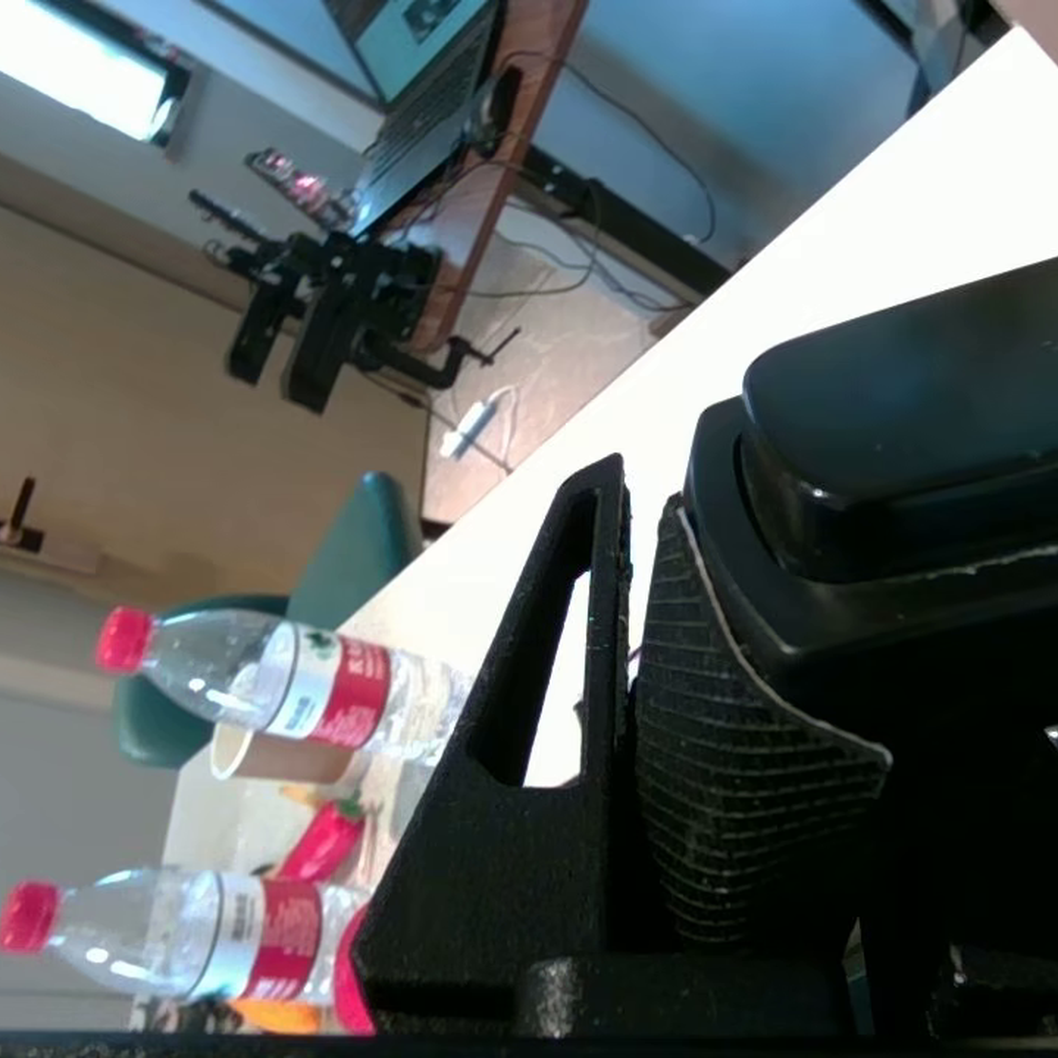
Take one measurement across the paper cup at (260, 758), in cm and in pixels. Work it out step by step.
Real span: about 9.8 cm
Edges: (210, 749), (348, 774)
Apparent span = sqrt((348 - 210)^2 + (774 - 749)^2) = 140 px
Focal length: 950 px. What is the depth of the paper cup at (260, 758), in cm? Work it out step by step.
Distance = focal length * real span / apparent span = 950 * 9.8 / 140 = 66.5 cm
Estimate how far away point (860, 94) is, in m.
1.614
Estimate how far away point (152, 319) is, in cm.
259.2
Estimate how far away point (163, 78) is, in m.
3.250
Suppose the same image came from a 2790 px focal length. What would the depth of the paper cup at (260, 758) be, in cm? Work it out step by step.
Distance = focal length * real span / apparent span = 2790 * 9.8 / 140 = 195.3 cm
